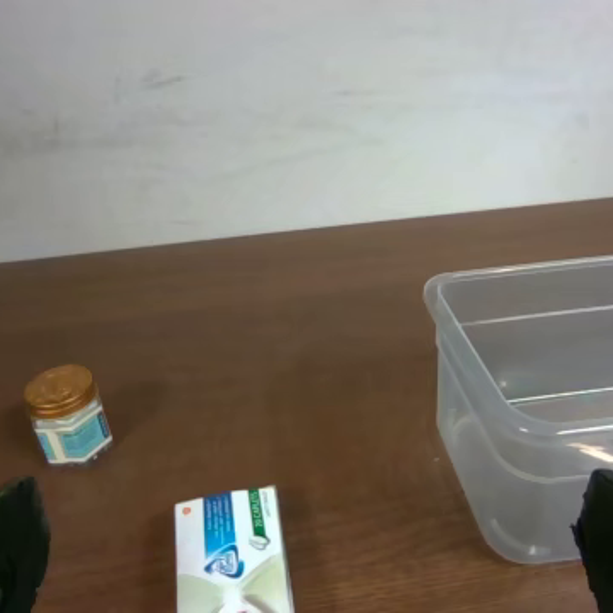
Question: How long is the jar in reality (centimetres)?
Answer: 5.9 cm

